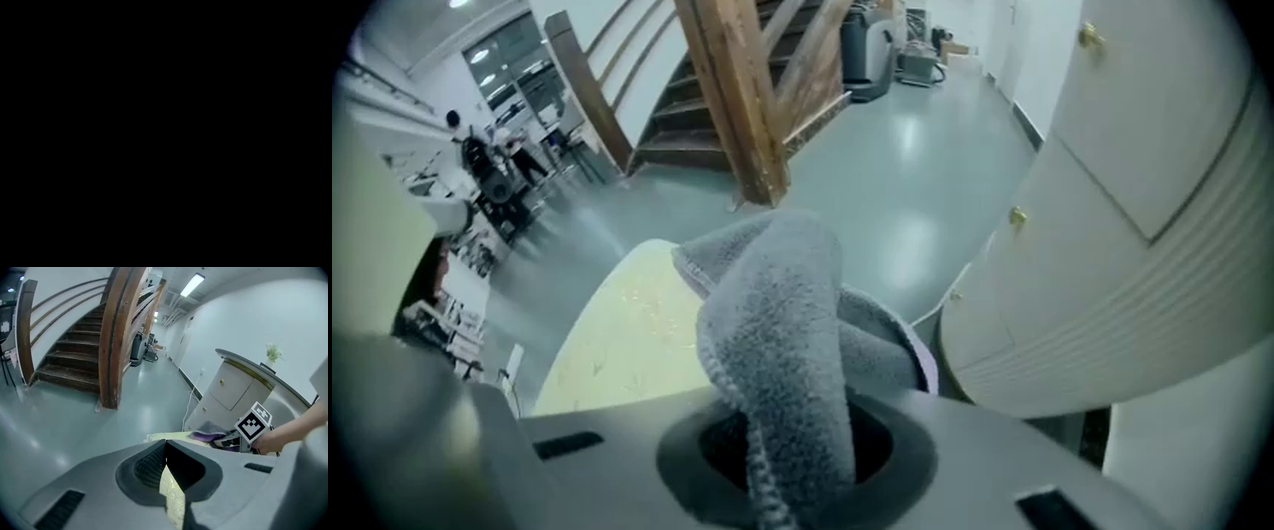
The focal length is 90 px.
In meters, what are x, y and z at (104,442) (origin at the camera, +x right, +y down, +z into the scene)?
(-0.424, 0.317, 0.529)

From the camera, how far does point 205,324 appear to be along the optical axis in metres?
1.567

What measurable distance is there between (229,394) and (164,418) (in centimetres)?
64.4

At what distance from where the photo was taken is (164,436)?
0.270 m

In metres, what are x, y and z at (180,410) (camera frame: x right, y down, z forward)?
(0.219, 0.152, 1.121)

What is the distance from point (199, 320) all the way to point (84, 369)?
9.234ft

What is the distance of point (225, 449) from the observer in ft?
0.749

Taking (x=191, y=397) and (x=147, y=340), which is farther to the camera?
(x=147, y=340)

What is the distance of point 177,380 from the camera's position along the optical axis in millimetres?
1937

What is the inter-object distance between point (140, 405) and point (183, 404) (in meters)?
0.626

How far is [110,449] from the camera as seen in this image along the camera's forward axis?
50.7 centimetres

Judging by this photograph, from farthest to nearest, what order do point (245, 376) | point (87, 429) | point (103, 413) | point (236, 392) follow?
point (103, 413) > point (87, 429) > point (236, 392) > point (245, 376)

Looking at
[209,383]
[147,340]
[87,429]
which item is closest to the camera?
[87,429]

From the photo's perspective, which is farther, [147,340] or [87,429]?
[147,340]

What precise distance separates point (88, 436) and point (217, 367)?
1.717 metres

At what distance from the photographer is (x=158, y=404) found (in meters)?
1.067

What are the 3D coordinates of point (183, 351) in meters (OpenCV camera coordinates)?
(0.618, -1.522, 2.589)

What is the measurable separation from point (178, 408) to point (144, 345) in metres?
1.645

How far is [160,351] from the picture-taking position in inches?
185.57

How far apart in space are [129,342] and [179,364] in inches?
73.12

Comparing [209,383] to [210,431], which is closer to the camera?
[210,431]

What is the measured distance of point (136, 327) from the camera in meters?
1.211

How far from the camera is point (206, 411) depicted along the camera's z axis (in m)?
0.584
